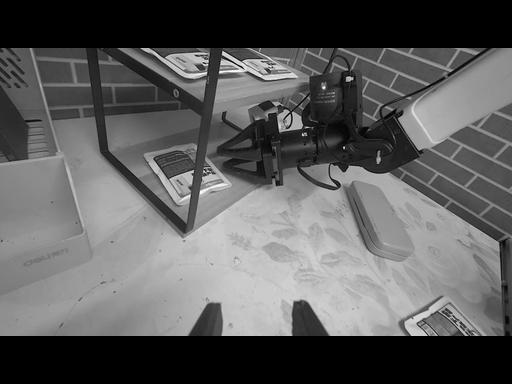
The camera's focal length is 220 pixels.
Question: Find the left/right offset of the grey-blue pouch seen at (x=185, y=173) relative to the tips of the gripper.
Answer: To be in line with the grey-blue pouch seen at (x=185, y=173), the fingertips should slide 0.111 m to the left.

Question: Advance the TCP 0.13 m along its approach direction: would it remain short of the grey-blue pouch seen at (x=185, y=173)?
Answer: yes

